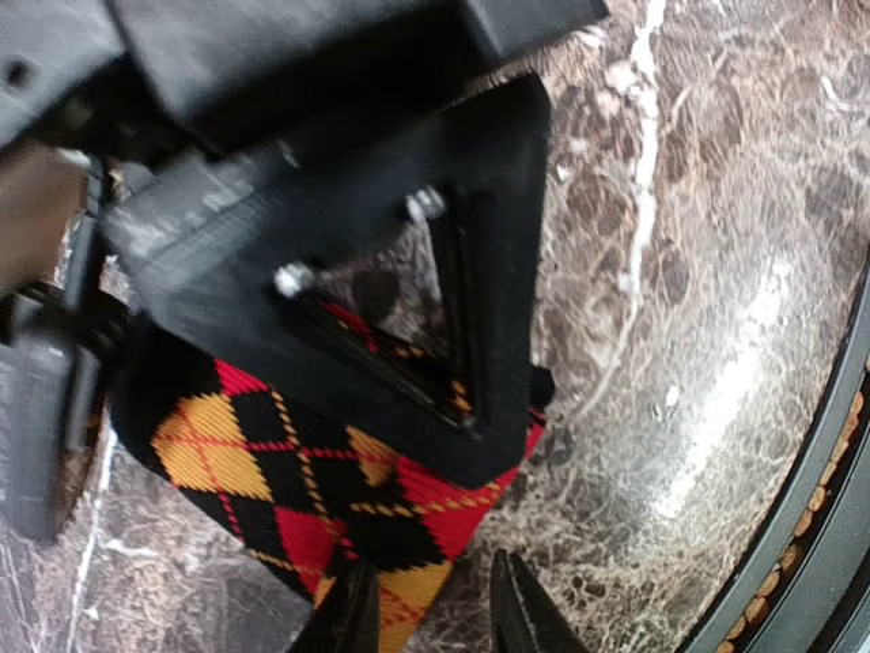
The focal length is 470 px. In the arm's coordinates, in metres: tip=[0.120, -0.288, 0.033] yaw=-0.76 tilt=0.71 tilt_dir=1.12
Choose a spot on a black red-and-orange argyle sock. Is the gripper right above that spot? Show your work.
Black red-and-orange argyle sock: pixel (316, 495)
Going straight down, the gripper lands at: (452, 553)
Error right in the image: about -0.036 m
Error up in the image: about 0.014 m
Image right, in the arm's axes = (cos(yaw), sin(yaw)) = (cos(-0.76), sin(-0.76)) = (0.725, -0.689)
Image up, in the arm's axes = (-sin(yaw), cos(yaw)) = (0.689, 0.725)
Move = error right * image right + error up * image up = -0.036 * (0.725, -0.689) + 0.014 * (0.689, 0.725) = (-0.016, 0.035) m
Goal = tip + move = (0.120, -0.288) + (-0.016, 0.035) = (0.104, -0.253) m
Length of the move = sqrt((-0.016)^2 + 0.035^2) = 0.038 m
Lined up (within 0.02 m)? 0.038 >= 0.02, so no
